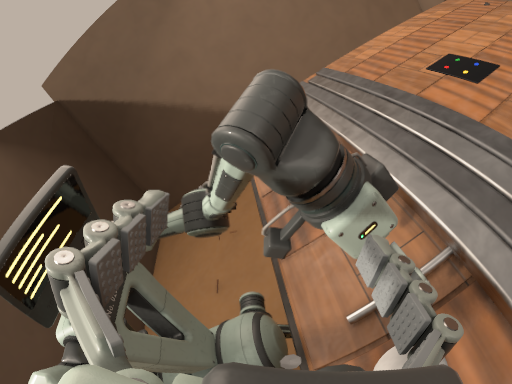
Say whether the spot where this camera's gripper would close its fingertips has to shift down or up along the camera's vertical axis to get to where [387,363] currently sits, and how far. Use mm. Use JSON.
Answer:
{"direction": "down", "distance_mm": 193}

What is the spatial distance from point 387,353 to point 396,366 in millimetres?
23

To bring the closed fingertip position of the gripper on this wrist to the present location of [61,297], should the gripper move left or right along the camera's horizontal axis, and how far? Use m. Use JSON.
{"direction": "left", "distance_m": 0.070}

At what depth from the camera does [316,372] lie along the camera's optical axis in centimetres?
2.2

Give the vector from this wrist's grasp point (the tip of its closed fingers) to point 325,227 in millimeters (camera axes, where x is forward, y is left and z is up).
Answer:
(48, -46, -4)

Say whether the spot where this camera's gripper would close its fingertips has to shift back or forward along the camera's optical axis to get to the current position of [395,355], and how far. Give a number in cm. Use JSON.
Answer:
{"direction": "forward", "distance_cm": 10.9}

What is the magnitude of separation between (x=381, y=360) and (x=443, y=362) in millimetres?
82

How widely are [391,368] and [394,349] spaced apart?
1.02 inches

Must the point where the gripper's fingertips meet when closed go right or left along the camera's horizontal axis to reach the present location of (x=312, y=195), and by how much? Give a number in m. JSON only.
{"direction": "right", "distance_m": 0.035}

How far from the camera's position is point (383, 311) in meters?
0.108

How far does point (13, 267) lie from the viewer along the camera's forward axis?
26.4cm

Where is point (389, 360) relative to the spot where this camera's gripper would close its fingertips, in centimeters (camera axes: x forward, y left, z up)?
(10.9, -16.1, -19.0)

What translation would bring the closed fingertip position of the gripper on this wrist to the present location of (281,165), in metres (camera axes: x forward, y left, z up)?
(0.024, -0.010, 0.040)

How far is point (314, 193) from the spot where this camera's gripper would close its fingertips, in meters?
0.063

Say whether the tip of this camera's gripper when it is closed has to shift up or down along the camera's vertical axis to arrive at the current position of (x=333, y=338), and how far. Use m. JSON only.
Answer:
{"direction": "down", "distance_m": 0.188}

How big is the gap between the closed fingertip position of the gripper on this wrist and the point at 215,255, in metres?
1.985

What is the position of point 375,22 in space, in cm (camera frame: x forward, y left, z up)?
(239.1, -137.4, 194.9)

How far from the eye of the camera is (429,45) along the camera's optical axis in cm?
74.5

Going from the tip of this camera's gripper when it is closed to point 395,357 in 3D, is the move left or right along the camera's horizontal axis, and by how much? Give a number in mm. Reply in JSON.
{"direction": "right", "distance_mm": 168}

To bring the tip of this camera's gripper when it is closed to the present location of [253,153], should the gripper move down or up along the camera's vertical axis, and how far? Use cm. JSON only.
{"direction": "up", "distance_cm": 4.6}
